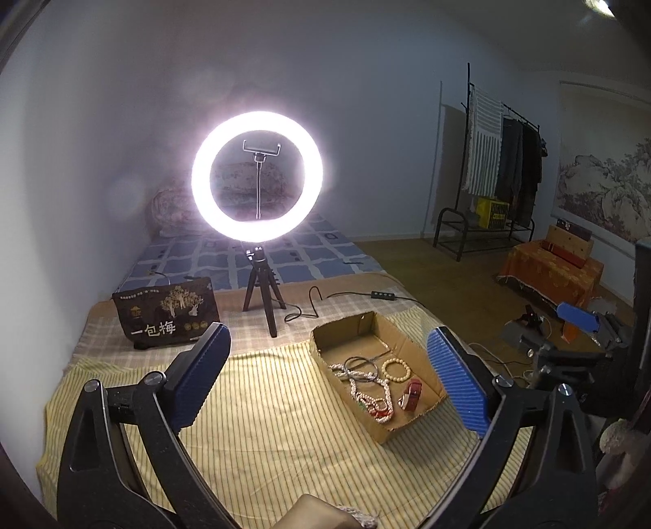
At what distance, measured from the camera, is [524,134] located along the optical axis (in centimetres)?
162.0

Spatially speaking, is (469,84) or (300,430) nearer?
(300,430)

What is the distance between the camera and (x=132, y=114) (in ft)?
2.347

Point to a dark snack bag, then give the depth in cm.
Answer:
(167,313), 45.3 cm

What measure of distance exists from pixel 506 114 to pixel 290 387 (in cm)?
278.4

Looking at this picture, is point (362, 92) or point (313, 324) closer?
point (313, 324)

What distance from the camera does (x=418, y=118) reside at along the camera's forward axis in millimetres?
1848

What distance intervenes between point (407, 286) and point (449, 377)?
4.868ft

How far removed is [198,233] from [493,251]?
254.9cm

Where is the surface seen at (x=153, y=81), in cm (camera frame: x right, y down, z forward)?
(-91.7, -93.4, 84.2)

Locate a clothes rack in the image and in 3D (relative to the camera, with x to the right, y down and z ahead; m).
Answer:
[505, 162], at (1.682, -0.884, 1.791)

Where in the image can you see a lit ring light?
(257, 175)

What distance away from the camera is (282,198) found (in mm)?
1253

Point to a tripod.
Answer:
(263, 292)

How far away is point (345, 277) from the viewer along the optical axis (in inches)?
32.78

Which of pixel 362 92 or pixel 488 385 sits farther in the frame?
pixel 362 92

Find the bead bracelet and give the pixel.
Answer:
(396, 370)

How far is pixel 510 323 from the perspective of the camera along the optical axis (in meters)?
0.153

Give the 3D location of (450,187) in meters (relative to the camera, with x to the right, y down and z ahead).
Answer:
(1.256, -0.699, 2.242)

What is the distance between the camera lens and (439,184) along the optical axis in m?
2.190

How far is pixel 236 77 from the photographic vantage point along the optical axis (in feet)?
4.285

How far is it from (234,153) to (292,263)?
0.941m

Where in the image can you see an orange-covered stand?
(549, 272)
